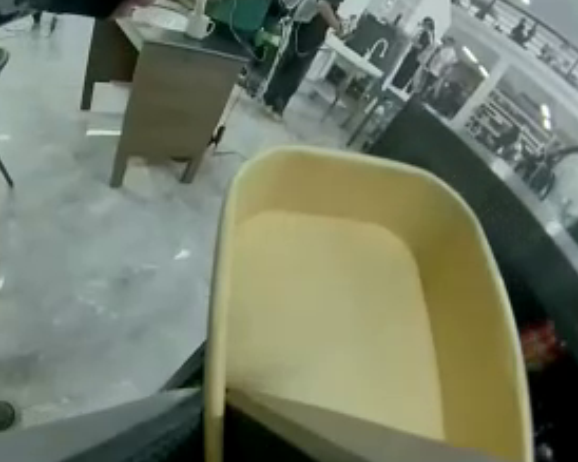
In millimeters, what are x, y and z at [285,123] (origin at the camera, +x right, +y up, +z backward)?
(-11, 991, -2889)

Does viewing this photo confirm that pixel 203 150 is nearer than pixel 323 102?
Yes

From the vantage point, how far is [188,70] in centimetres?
112.3

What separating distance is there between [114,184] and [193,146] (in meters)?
0.418

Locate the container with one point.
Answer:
[372,313]

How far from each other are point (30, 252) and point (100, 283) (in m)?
0.296

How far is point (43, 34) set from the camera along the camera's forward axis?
6.510 ft

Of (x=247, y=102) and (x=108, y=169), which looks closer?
(x=108, y=169)

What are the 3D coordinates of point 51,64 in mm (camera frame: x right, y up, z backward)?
(-1663, 1256, -1765)

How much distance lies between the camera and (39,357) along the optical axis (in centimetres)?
74.0

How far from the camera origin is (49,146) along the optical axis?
1.289 meters

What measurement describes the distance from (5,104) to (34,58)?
74.5cm

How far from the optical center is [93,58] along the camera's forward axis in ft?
4.609

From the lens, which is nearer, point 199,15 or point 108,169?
point 199,15

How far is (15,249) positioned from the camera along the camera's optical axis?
89.4 centimetres

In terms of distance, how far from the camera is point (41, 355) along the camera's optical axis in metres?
0.747

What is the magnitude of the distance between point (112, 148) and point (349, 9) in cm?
323.5

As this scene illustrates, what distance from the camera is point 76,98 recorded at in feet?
5.392
